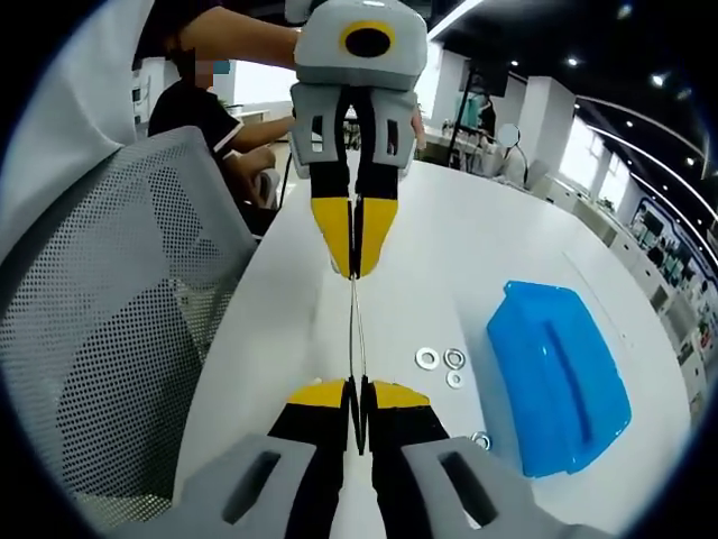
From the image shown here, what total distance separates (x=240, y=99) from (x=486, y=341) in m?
5.104

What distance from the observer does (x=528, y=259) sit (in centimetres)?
32.2

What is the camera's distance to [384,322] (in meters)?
0.197

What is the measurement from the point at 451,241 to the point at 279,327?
0.835 ft

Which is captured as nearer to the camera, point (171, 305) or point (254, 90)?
point (171, 305)

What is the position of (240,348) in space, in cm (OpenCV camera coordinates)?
(-9.1, 5.6, 15.7)

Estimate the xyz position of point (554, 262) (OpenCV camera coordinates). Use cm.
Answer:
(36.8, -2.4, 34.0)

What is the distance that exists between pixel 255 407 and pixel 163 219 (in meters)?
0.178

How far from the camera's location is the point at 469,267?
0.907 ft

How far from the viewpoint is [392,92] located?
12.0 cm

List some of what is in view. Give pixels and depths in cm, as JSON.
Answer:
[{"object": "washers", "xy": [454, 381], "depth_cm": 16.0}]

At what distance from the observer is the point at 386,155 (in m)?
0.127

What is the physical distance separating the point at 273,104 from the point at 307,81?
4.683 metres

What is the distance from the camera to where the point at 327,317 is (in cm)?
19.4

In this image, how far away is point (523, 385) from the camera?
0.441ft

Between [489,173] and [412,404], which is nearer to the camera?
[412,404]

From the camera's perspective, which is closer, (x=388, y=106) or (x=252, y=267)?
(x=388, y=106)

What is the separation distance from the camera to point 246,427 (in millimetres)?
114
